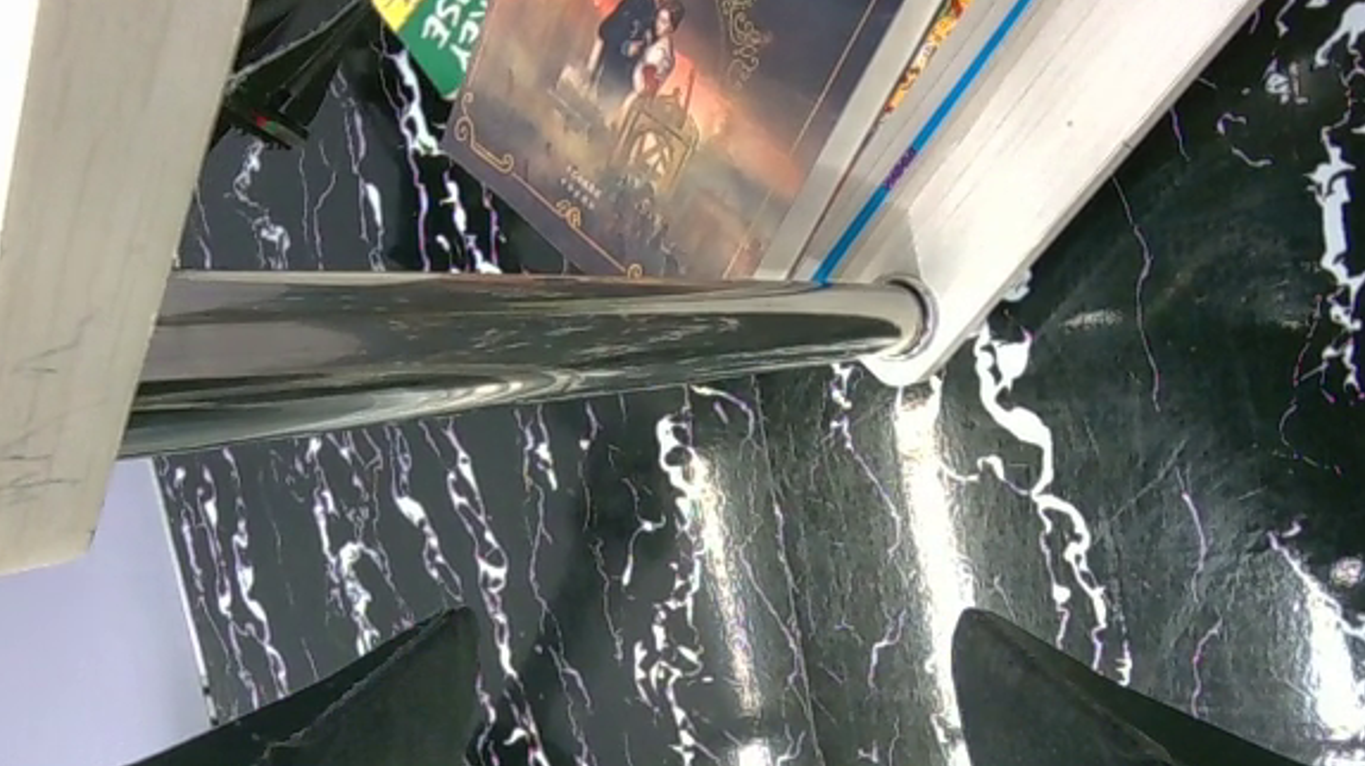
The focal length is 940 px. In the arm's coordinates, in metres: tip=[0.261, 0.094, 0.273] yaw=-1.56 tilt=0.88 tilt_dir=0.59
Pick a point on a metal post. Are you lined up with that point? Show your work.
Metal post: pixel (277, 353)
Where the gripper would land if lowered straight down: (1091, 456)
Offset right in the image ≈ -0.049 m
Offset up in the image ≈ 0.045 m
Image right, in the arm's axes = (cos(yaw), sin(yaw)) = (cos(-1.56), sin(-1.56)) = (0.011, -1.000)
Image up, in the arm's axes = (-sin(yaw), cos(yaw)) = (1.000, 0.011)
Move = offset right · image right + offset up · image up = -0.049 · (0.011, -1.000) + 0.045 · (1.000, 0.011) = (0.044, 0.049) m
Target = tip + move = (0.261, 0.094) + (0.044, 0.049) = (0.305, 0.143) m
Length of the move = √(0.044² + 0.049²) = 0.066 m
Lined up (within 0.02 m)? 0.066 ≥ 0.02, so no
